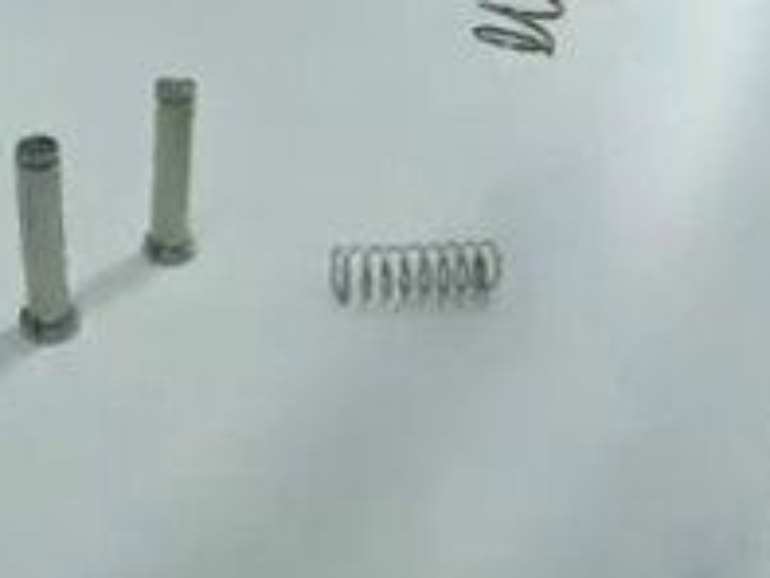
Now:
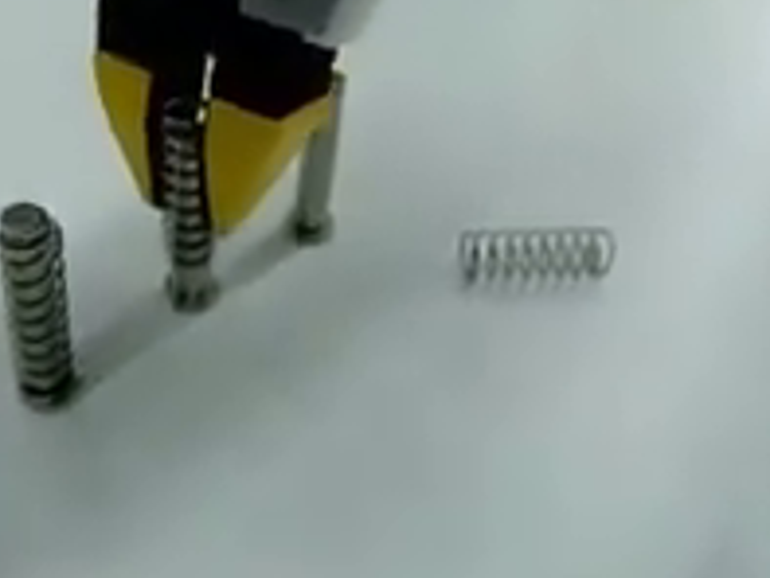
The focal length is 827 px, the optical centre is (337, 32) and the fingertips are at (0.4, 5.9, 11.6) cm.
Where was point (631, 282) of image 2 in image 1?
[526, 293]
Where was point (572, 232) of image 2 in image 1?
[455, 246]
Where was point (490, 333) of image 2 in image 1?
[377, 351]
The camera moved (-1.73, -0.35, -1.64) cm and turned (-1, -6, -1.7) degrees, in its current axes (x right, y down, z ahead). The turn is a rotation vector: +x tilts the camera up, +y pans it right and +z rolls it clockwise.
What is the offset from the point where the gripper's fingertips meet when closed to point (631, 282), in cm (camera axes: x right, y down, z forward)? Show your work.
In image 1: (526, 293)
Lens distortion: too large to triangulate
Depth by eye ≈ 26.4 cm
Right of the camera ≈ 10.2 cm
Down from the camera ≈ 8.6 cm
Offset = (right, down, depth) - fingertips = (10.2, 8.6, 26.4) - (0.4, 5.9, 11.6) = (9.8, 2.7, 14.8) cm
If I closed now, would that point be between the fingertips? no
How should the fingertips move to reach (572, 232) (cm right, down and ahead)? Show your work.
In image 1: (455, 246)
Lens distortion: too large to triangulate
Depth by eye ≈ 27.5 cm
Right of the camera ≈ 8.2 cm
Down from the camera ≈ 7.0 cm
Offset = (right, down, depth) - fingertips = (8.2, 7.0, 27.5) - (0.4, 5.9, 11.6) = (7.8, 1.1, 15.9) cm
If I closed now, would that point be between the fingertips? no
